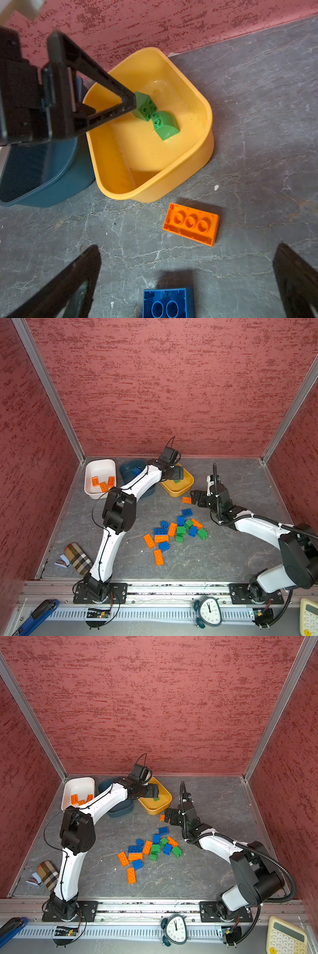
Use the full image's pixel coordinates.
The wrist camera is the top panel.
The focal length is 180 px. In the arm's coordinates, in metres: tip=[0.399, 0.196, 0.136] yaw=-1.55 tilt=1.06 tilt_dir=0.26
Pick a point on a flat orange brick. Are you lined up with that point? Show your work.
Flat orange brick: at (190, 224)
Going straight down, the gripper lands at: (227, 263)
Gap right in the image ≈ -0.036 m
Gap up in the image ≈ 0.039 m
Image right, in the arm's axes = (cos(yaw), sin(yaw)) = (cos(-1.55), sin(-1.55)) = (0.021, -1.000)
Image up, in the arm's axes = (-sin(yaw), cos(yaw)) = (1.000, 0.021)
Move = gap right × image right + gap up × image up = -0.036 × (0.021, -1.000) + 0.039 × (1.000, 0.021) = (0.038, 0.037) m
Target = tip + move = (0.399, 0.196) + (0.038, 0.037) = (0.437, 0.233) m
Length of the move = √(0.038² + 0.037²) = 0.053 m
Lined up (within 0.02 m)? 0.053 ≥ 0.02, so no
